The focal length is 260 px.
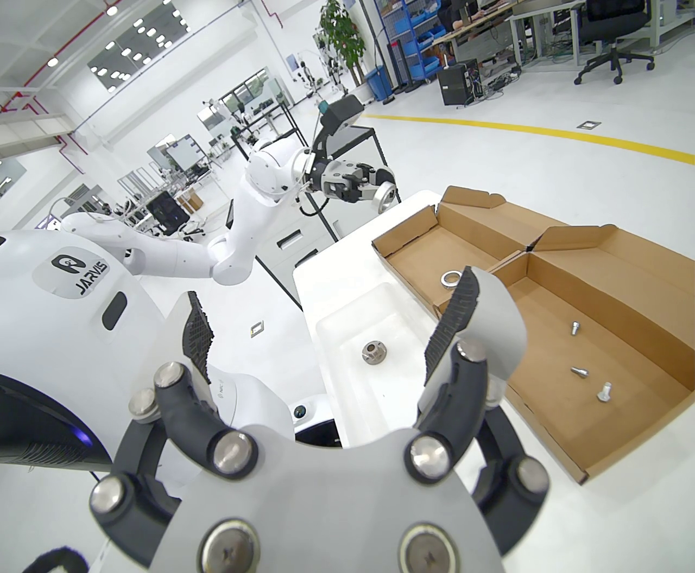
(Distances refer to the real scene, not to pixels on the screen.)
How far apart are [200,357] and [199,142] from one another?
6817 millimetres

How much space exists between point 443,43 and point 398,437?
16.017ft

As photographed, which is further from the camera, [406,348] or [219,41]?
[219,41]

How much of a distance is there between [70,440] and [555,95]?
3835 mm

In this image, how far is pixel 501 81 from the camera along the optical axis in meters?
3.12

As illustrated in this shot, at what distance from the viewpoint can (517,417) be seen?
1.248ft

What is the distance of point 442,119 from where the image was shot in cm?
327.8

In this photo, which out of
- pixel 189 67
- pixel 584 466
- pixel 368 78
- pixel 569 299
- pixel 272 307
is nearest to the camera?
pixel 584 466

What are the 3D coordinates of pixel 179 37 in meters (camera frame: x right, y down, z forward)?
(-2.979, -4.607, 4.706)

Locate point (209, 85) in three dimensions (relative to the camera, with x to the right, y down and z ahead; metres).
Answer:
(-2.533, -3.866, 5.112)

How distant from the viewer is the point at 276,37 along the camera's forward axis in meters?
4.74

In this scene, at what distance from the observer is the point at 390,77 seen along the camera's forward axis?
4.48m

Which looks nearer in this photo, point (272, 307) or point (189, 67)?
point (272, 307)

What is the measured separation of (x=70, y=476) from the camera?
191.8cm

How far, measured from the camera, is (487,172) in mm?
2082

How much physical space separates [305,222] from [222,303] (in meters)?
1.95

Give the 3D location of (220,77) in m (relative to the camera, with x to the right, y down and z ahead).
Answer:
(-2.310, -4.005, 5.072)

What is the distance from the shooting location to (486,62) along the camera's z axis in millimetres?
3410

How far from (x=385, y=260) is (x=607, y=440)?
0.54 metres

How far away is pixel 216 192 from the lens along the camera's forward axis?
175.09 inches

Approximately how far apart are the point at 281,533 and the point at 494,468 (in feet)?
0.18

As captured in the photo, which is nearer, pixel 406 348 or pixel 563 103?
pixel 406 348

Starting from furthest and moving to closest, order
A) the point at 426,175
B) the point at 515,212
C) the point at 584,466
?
the point at 426,175 → the point at 515,212 → the point at 584,466
